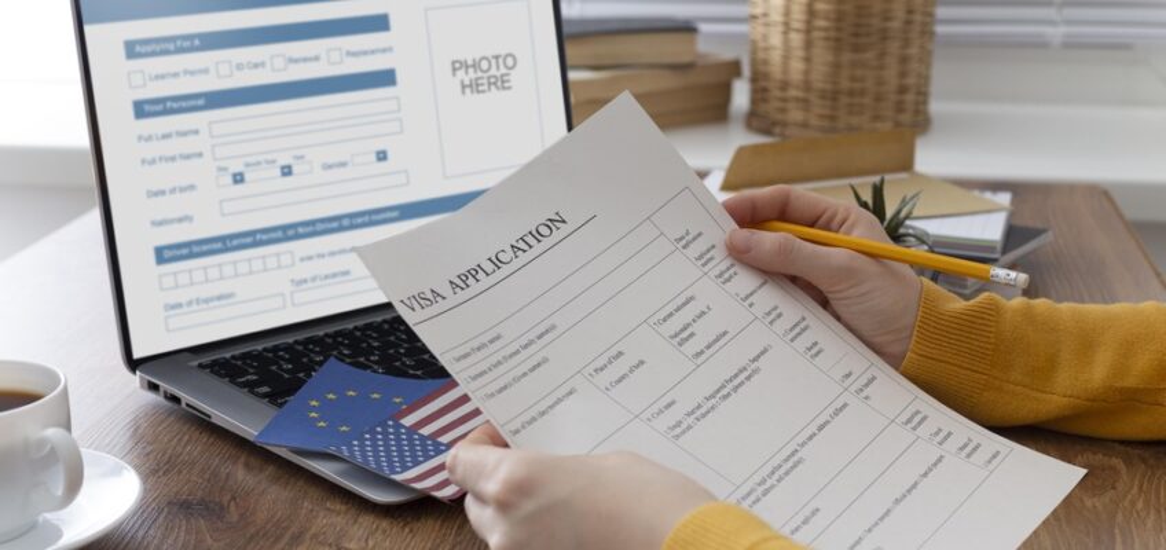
what depth is the laptop keyboard at
Measure in centimeters. ~138 cm
Would the yellow pencil near (899, 255) make it through a 2 cm-wide passage? Write 1 for yes and 0 for no. 1
